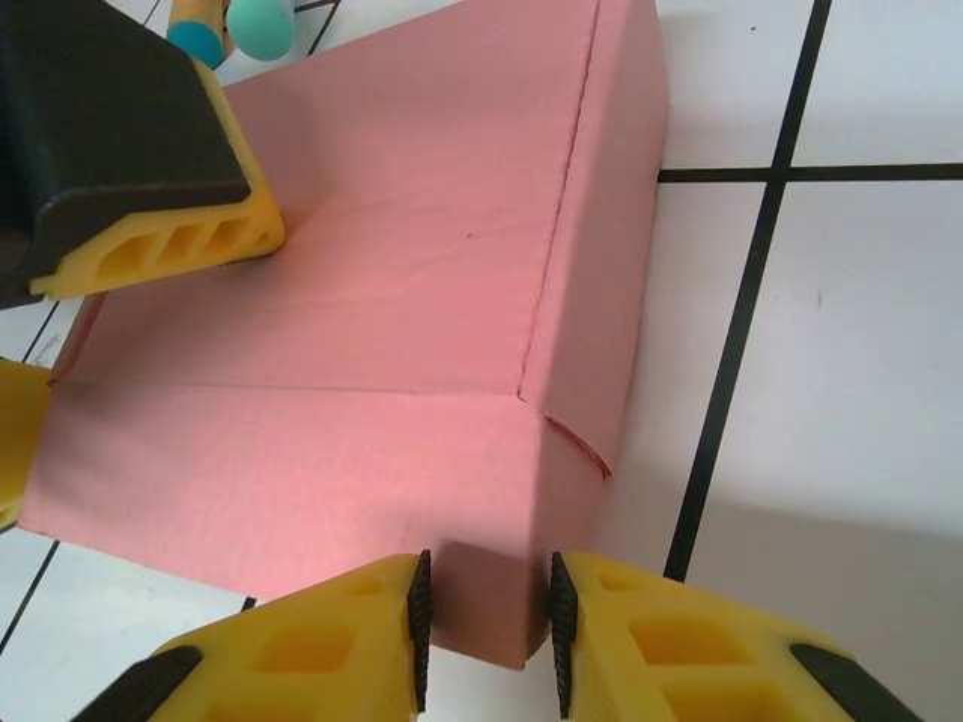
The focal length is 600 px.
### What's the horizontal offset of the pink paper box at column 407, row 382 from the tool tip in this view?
Best guess: 0.015 metres left.

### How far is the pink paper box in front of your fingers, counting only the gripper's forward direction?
Approximately 0.026 metres.

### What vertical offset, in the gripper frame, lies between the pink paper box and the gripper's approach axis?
Target offset 0.023 metres up.

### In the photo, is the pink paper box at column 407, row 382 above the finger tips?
Yes.

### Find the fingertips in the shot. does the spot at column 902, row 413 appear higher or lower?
In the shot, the spot at column 902, row 413 appears higher than the fingertips.

